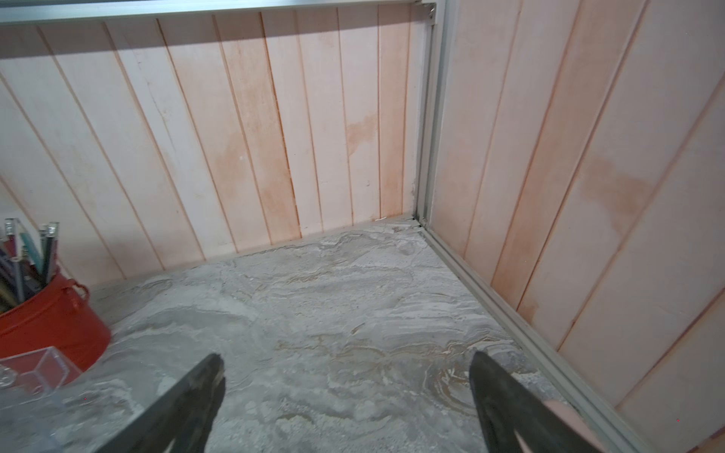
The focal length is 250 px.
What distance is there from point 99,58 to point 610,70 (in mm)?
614

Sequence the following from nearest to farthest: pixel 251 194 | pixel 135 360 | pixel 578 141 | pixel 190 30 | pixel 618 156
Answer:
pixel 618 156, pixel 578 141, pixel 135 360, pixel 190 30, pixel 251 194

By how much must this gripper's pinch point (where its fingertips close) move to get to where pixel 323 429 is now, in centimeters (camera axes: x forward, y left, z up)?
(16.2, 2.0, -14.6)

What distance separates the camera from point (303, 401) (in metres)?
0.280

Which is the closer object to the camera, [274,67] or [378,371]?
[378,371]

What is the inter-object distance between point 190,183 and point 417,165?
44.4cm

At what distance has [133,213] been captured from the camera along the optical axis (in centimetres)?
45.3

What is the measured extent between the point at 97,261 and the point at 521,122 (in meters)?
0.733

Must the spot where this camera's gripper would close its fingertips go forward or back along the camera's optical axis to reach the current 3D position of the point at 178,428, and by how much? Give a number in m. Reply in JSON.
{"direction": "back", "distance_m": 0.028}

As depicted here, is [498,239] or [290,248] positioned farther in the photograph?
[290,248]

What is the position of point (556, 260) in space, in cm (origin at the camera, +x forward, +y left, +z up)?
(32.3, -27.0, -4.5)

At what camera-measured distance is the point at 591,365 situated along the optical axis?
0.301 m

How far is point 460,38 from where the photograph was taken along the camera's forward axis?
0.400m

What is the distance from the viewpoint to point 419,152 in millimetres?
529

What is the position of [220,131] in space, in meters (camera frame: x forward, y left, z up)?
(0.433, 0.212, 0.146)

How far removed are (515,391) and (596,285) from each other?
31.5 centimetres

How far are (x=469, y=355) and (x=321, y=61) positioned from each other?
18.10 inches

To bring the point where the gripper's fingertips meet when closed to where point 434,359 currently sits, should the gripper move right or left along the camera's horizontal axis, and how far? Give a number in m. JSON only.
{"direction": "right", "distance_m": 0.109}

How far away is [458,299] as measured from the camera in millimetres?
371

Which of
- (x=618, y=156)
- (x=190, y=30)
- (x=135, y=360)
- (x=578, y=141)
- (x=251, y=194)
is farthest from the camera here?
(x=251, y=194)

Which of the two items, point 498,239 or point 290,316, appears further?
point 498,239

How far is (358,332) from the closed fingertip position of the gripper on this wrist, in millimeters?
264

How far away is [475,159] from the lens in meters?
0.423

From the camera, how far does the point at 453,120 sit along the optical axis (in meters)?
0.452

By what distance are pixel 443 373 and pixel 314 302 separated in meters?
0.194

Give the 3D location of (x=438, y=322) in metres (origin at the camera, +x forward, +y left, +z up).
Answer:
(0.345, -0.126, -0.127)

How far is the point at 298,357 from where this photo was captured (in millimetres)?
320
